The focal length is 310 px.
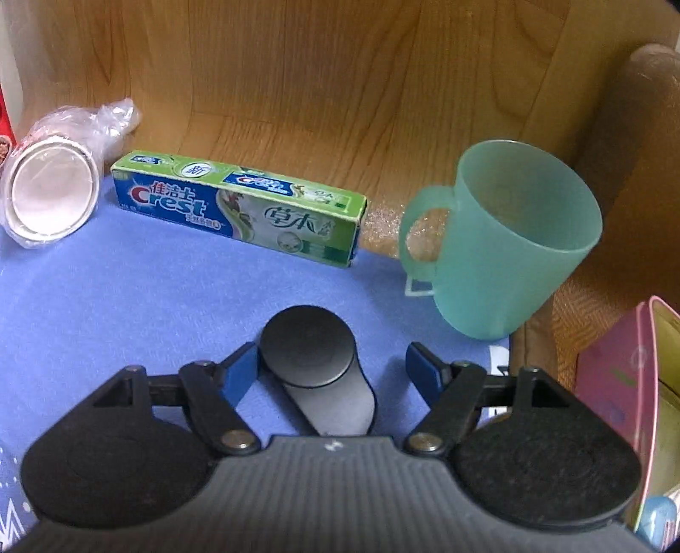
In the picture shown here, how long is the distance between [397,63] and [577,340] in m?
0.23

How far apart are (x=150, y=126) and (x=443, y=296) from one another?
310mm

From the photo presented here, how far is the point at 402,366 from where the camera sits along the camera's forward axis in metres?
0.17

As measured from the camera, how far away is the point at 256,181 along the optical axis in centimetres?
19.9

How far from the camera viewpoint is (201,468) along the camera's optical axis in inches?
1.81

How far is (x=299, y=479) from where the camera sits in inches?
1.84

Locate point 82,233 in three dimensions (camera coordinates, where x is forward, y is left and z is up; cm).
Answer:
(19.7, 20.1, 3.2)

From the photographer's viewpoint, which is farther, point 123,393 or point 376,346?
point 376,346

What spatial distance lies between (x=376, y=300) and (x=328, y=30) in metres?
0.18

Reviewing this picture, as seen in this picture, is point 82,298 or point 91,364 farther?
point 82,298

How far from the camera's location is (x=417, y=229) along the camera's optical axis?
0.22 meters

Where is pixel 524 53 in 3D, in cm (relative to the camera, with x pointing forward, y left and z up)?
(13.5, -12.1, 13.8)

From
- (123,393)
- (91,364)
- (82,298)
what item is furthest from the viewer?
(82,298)

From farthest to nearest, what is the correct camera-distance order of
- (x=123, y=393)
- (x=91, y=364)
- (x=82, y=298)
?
(x=82, y=298), (x=91, y=364), (x=123, y=393)

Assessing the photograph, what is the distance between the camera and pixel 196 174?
19.7cm

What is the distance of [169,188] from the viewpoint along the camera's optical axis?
200 millimetres

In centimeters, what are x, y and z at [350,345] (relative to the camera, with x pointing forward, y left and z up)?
(15.5, -0.9, -3.6)

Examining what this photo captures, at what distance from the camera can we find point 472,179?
150 millimetres

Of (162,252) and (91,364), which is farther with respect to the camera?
(162,252)

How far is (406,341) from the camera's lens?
6.98 inches

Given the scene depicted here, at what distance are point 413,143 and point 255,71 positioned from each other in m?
0.13

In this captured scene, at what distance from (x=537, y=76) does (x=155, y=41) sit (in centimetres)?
30.6

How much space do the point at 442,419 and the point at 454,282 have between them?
0.383 ft
